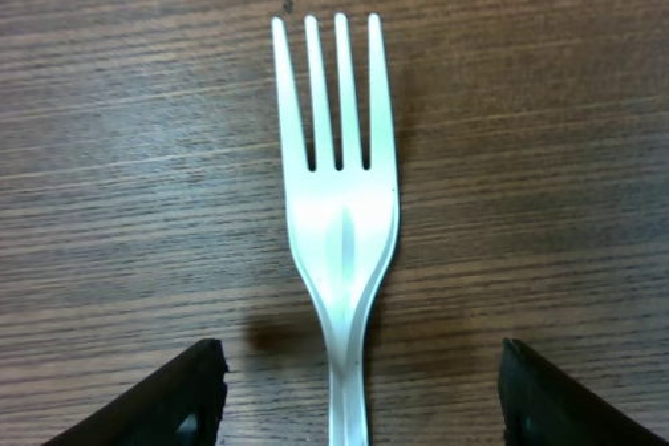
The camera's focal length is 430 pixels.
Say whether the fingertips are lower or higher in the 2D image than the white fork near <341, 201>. lower
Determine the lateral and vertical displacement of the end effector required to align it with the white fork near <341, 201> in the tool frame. left 4 mm, up 29 mm
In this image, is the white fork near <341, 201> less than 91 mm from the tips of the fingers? yes
